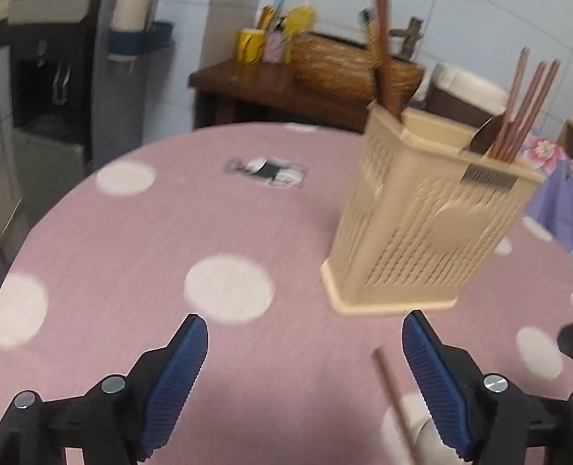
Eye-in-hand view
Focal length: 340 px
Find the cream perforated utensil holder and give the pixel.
<425, 217>
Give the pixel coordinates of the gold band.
Gold band not found.
